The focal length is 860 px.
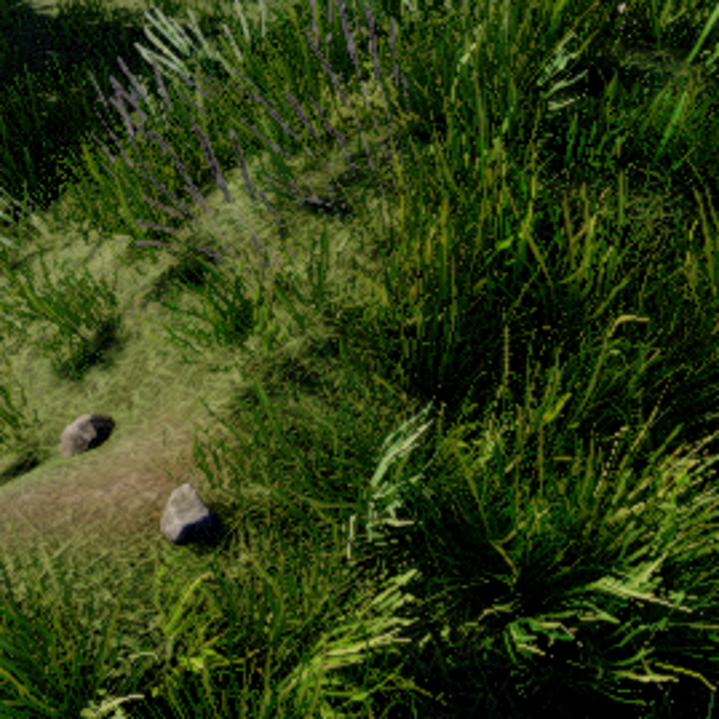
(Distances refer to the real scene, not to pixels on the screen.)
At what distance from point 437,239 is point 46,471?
235 cm

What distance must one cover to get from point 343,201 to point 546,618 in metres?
2.63

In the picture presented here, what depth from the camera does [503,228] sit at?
14.9 ft

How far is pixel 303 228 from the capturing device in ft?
16.7

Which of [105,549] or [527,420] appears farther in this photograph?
[527,420]

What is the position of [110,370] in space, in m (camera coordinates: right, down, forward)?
(-1.56, 0.09, 5.28)

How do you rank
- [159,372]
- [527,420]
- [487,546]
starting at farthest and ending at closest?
[159,372] → [527,420] → [487,546]

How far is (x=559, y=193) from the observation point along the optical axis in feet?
15.8

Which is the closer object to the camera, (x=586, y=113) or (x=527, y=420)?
(x=527, y=420)

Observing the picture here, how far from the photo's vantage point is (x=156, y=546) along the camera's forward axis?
3602mm

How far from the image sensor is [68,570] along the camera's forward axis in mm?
3229

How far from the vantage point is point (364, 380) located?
14.2 feet

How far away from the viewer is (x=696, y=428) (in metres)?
4.27

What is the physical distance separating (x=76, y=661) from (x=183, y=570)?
0.64 metres

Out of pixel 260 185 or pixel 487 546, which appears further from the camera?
pixel 260 185

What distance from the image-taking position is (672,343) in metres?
4.45

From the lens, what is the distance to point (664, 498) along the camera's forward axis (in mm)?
3499

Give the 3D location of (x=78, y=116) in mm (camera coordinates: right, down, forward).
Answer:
(-3380, -2804, 10543)

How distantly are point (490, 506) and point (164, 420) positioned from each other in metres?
1.85

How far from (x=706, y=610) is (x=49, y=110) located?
10560 mm

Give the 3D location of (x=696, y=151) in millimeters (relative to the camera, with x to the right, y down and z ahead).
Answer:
(1747, -1039, 4890)

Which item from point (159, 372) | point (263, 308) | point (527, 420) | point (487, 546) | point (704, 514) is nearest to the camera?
point (704, 514)

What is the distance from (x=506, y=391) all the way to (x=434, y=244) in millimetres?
835
